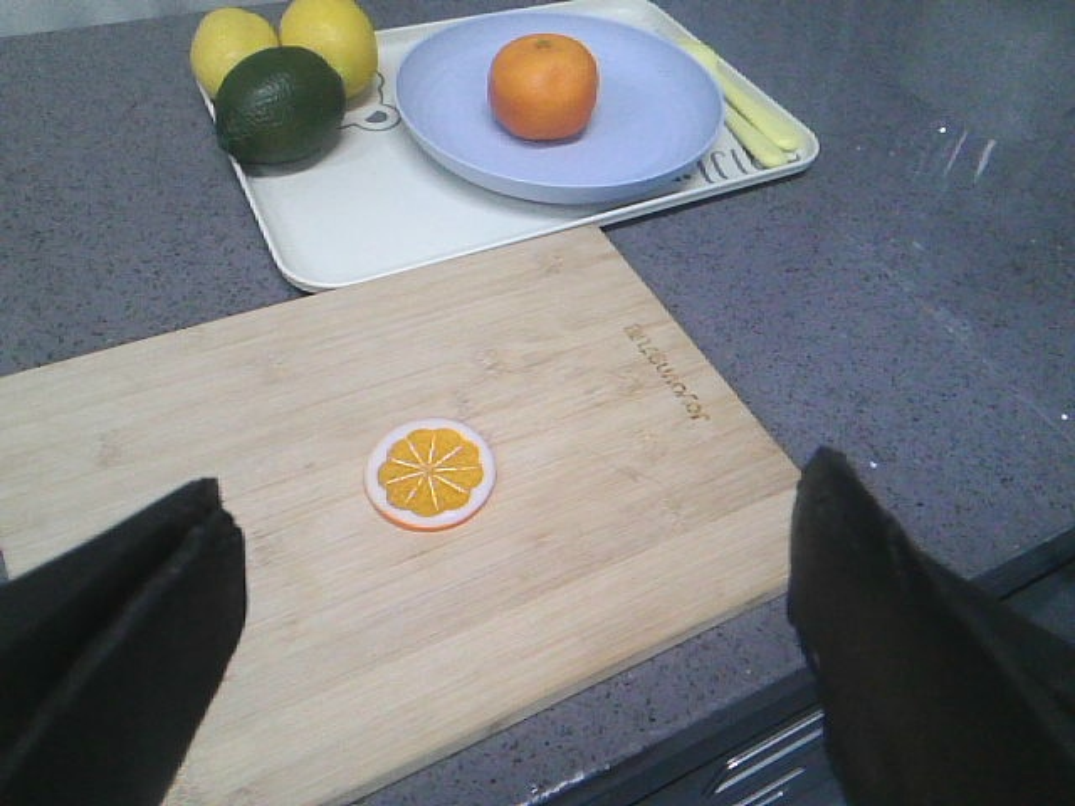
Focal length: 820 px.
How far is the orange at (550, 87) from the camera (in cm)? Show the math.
True size ≈ 7.2 cm
Edges: (487, 87), (597, 87)
Size in pixels = 597 - 487 = 110 px
Depth = focal length · true size / size in pixels = 820 · 7.2 / 110 = 53.7 cm
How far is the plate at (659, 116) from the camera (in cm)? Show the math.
True size ≈ 21.9 cm
Edges: (397, 96), (720, 119)
Size in pixels = √((720 - 397)² + (119 - 96)²) = 324 px
Depth = focal length · true size / size in pixels = 820 · 21.9 / 324 = 55.4 cm
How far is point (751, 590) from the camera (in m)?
0.344
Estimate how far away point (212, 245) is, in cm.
47.9
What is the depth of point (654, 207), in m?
0.515
